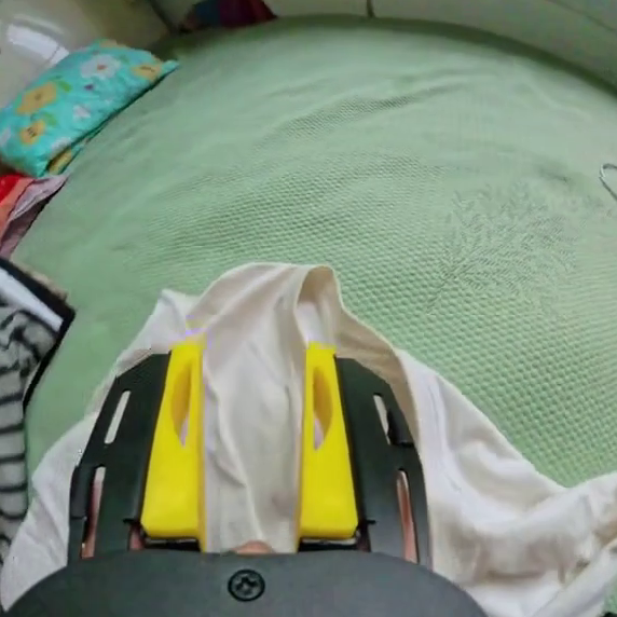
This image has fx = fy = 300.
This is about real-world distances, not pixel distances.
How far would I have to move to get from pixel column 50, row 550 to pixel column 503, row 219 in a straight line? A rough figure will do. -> Around 70 centimetres, point to point.
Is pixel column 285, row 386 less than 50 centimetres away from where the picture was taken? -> yep
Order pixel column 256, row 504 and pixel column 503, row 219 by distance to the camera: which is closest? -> Pixel column 256, row 504 is nearer.
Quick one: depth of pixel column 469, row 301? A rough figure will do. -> I'd say 28 centimetres.
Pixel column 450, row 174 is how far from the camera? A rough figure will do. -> Estimated at 37 centimetres.
